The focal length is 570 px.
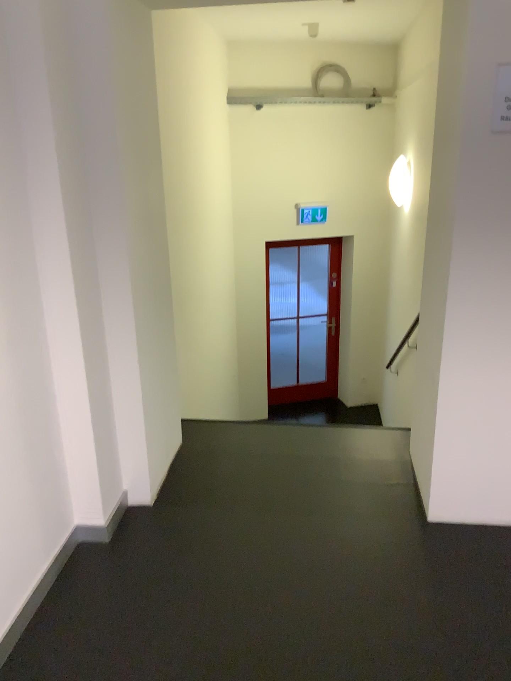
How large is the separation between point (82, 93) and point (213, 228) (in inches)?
85.1

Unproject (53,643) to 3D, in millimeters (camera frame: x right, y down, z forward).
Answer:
(-660, 1020, 1857)

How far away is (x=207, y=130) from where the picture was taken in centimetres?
405

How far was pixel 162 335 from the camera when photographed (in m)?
2.66

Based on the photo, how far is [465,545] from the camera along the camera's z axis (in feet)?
7.51

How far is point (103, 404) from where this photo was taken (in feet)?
7.74

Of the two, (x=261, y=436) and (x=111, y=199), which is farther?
(x=261, y=436)

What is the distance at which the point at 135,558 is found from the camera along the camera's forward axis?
225 centimetres

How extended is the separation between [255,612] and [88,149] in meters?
1.78

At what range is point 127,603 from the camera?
2.02 meters

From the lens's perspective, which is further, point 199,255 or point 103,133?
point 199,255

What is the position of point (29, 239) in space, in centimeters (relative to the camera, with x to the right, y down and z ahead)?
(-75, -31, 189)

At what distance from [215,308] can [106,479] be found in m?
1.99

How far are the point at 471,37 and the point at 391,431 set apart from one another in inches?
81.7

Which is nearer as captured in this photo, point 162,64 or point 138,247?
point 138,247

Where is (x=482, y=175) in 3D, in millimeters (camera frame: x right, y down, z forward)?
(789, -547, 1965)

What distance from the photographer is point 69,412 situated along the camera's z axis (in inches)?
85.3

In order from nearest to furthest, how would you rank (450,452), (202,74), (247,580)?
(247,580) → (450,452) → (202,74)

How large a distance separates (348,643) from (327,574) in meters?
0.32

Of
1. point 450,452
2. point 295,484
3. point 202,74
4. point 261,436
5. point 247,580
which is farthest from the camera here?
point 202,74

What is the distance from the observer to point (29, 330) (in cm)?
195

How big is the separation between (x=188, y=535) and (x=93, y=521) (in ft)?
1.30

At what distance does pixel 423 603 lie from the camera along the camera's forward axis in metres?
2.01
